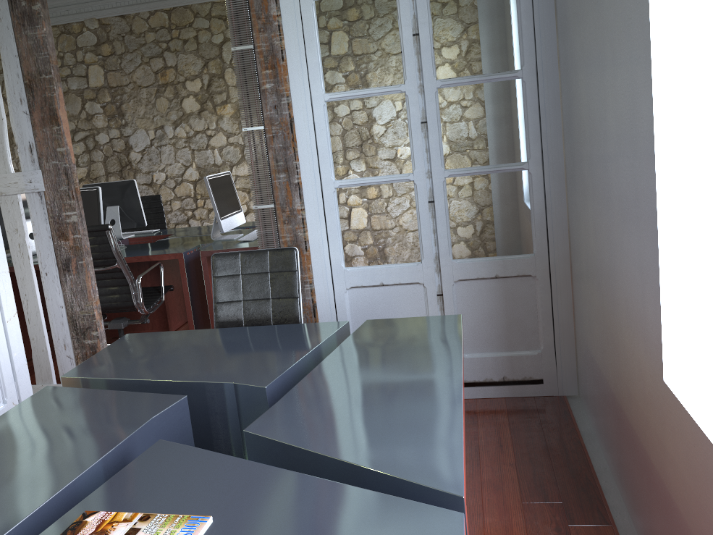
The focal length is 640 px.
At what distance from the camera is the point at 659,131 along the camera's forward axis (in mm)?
1576

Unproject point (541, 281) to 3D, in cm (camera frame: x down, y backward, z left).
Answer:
(7, -315, -90)

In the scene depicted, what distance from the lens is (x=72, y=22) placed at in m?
6.24

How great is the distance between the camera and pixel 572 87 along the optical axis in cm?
264

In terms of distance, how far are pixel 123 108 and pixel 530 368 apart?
494 centimetres

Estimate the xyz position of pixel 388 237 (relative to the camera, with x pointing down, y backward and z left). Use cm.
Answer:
(-15, -323, -16)

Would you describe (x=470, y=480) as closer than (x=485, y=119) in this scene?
Yes

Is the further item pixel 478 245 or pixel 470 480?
pixel 478 245

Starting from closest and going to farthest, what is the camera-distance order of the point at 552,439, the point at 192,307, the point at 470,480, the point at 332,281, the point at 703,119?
the point at 703,119 → the point at 470,480 → the point at 552,439 → the point at 332,281 → the point at 192,307

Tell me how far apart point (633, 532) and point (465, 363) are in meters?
1.21

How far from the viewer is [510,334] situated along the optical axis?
3249 millimetres

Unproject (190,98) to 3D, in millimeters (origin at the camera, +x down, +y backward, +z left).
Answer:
(-1663, -6228, 1642)

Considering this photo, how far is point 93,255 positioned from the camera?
4004mm

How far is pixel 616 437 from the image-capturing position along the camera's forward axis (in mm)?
2417

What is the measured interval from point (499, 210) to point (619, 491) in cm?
132

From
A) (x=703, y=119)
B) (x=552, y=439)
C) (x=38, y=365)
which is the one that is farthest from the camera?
(x=38, y=365)

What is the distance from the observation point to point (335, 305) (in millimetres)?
3344

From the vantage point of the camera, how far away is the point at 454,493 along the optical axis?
136 cm

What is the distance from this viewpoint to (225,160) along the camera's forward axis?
633 centimetres

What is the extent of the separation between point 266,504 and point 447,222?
2012 millimetres

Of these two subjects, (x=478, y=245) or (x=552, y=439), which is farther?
(x=478, y=245)

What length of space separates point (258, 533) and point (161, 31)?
585cm

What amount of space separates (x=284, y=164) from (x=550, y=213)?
52.3 inches
